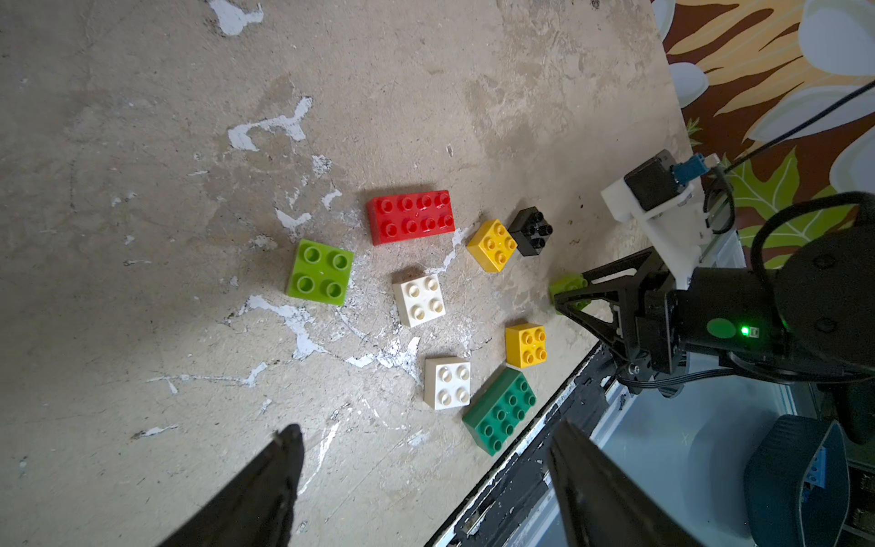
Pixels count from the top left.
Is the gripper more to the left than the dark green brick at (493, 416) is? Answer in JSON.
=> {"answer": true}
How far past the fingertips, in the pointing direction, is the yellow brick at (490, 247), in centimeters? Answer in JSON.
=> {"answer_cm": 17.9}
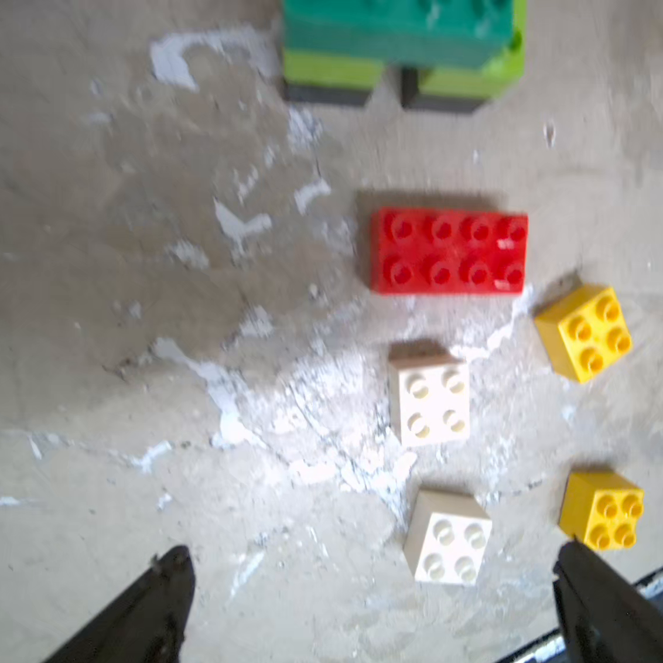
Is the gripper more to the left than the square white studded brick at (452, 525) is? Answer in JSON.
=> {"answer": true}
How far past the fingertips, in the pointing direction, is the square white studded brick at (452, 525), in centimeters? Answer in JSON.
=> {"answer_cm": 6.4}
